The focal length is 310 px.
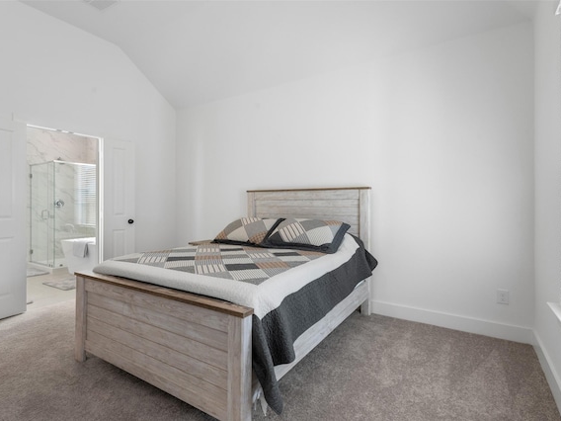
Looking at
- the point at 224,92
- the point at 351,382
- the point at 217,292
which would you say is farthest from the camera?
the point at 224,92

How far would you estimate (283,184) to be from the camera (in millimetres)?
3604

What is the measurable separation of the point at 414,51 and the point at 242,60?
1.76 m

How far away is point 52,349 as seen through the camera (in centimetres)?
221

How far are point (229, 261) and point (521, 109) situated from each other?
8.12ft

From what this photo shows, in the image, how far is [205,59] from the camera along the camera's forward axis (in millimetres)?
3663

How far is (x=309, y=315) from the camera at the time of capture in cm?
172

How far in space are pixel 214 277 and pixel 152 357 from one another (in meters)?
0.56

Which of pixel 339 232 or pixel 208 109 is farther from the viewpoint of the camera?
pixel 208 109

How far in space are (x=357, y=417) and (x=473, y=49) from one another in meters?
2.84

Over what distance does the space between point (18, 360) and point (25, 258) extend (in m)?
1.28

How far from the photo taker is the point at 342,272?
7.60ft

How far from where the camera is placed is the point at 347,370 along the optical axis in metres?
2.00

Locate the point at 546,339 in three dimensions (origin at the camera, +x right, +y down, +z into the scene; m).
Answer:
(1.65, 0.80, 2.01)

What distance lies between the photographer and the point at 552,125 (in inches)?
73.9

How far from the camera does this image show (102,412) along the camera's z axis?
1539 mm

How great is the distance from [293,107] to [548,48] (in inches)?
85.1

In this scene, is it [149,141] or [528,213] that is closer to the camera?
[528,213]

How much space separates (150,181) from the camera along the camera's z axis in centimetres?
431

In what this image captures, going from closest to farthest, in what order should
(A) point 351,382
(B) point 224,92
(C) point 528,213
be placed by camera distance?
(A) point 351,382 < (C) point 528,213 < (B) point 224,92

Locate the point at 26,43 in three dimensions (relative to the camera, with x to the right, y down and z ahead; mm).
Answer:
(-2514, -1644, 3033)

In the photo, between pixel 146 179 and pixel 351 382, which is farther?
pixel 146 179

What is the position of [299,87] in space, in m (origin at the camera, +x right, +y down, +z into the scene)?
(0.21, -1.36, 3.47)
